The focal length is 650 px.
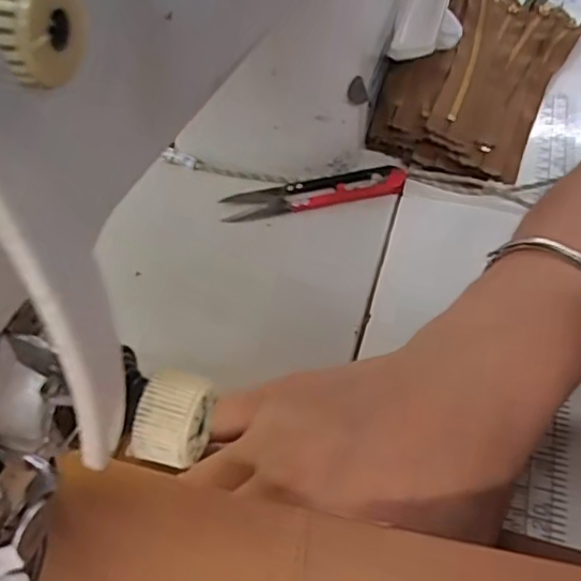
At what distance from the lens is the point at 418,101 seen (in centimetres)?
41.0

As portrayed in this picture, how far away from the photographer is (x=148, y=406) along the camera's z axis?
0.449ft

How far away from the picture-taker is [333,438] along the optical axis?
0.697ft

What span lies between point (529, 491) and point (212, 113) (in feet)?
0.810

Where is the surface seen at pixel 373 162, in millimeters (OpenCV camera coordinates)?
(52, -80, 403)

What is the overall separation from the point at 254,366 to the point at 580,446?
14.7 centimetres

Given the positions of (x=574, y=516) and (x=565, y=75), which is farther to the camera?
(x=565, y=75)

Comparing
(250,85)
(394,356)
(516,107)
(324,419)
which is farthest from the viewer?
(516,107)

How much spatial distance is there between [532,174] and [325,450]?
10.01 inches

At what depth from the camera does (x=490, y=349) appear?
0.742 feet

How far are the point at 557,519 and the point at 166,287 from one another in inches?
8.22

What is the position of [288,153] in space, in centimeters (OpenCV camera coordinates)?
(-0.1, -7.9, 37.4)

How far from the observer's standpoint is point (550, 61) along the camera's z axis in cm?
45.4

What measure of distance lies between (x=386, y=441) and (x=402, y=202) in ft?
0.639

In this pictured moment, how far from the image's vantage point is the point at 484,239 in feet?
1.178

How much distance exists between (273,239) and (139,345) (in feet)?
0.321

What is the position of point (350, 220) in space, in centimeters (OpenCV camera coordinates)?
(3.4, -4.0, 37.2)

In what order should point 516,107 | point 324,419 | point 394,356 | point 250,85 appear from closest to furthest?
1. point 324,419
2. point 394,356
3. point 250,85
4. point 516,107

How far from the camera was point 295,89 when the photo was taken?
1.118ft

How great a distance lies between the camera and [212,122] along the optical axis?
1.197 ft

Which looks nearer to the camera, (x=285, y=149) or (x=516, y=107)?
(x=285, y=149)

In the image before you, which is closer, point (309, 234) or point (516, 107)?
point (309, 234)

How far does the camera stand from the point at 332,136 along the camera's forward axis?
1.213 feet
